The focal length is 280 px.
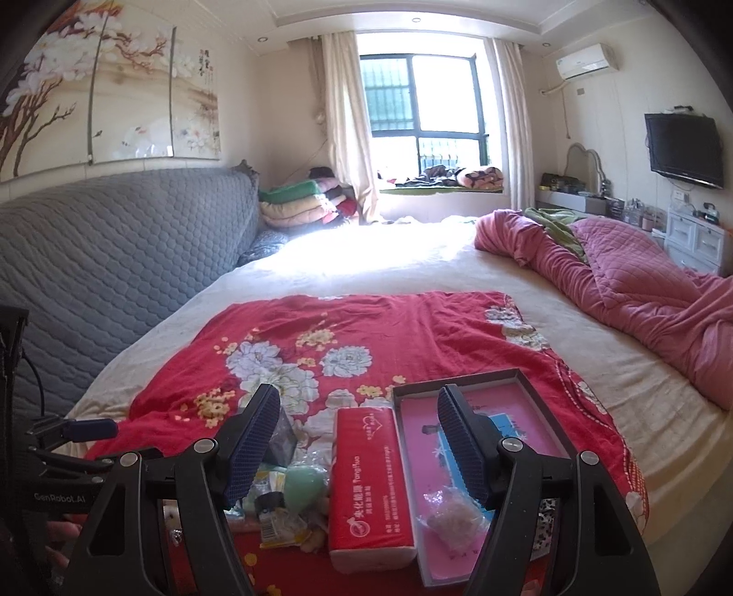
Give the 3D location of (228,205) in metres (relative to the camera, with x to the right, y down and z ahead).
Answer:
(-0.766, -0.628, 1.428)

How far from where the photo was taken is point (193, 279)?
1060 mm

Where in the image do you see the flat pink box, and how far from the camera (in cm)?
(527, 390), 39.0 cm

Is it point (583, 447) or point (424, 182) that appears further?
point (424, 182)

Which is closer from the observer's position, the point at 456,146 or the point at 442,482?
the point at 442,482

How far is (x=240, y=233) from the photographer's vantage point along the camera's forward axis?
1.48 m

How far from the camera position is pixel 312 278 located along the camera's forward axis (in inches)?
41.14

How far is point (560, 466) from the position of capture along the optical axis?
0.06 metres

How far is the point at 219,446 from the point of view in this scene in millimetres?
73

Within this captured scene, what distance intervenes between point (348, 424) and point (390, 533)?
13.8 centimetres

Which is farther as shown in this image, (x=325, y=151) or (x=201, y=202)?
(x=325, y=151)

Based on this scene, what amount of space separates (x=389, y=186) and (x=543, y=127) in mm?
2079

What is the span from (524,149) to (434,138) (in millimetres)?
1244

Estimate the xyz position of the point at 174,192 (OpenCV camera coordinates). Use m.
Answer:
(-0.829, -0.538, 0.972)

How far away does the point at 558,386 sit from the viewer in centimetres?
38.8

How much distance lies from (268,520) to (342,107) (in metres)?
2.99

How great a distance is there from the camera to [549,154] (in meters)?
2.39

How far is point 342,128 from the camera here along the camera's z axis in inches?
91.33
